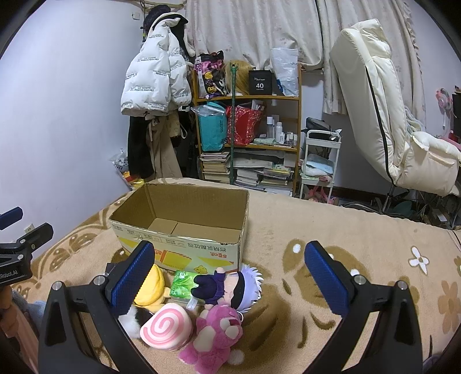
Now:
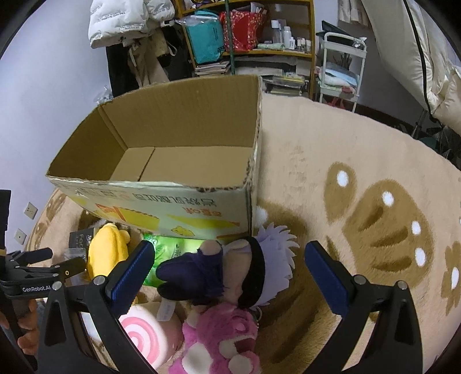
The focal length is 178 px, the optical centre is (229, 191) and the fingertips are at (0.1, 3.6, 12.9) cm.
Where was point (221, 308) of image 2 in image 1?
[221, 304]
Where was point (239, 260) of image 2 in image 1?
[232, 279]
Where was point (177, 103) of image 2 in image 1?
[200, 198]
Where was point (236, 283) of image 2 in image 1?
[230, 290]
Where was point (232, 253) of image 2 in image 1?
[229, 275]
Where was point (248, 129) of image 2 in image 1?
[239, 221]
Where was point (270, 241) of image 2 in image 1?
[247, 274]
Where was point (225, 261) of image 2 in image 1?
[225, 279]
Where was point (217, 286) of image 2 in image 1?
[221, 290]
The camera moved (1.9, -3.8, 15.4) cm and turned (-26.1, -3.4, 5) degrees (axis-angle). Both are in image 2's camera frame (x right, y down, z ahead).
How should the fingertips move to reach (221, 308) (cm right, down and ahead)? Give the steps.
Match in image 1: (221, 304)
Lens distortion: too large to triangulate
Depth ≈ 11.3 cm
Right of the camera ≈ -0.6 cm
Down from the camera ≈ 8.8 cm
Offset = (right, down, depth) - fingertips = (-0.6, 8.8, 11.3) - (0.1, 3.6, 12.9) = (-0.7, 5.2, -1.6) cm
Between the fingers? no
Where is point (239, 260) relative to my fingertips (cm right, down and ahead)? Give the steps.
Match in image 1: (232, 279)
Lens distortion: too large to triangulate
Depth ≈ 11.7 cm
Right of the camera ≈ 0.7 cm
Down from the camera ≈ 4.8 cm
Offset = (right, down, depth) - fingertips = (0.7, 4.8, 11.7) - (0.1, 3.6, 12.9) = (0.6, 1.2, -1.2) cm
Between the fingers? yes
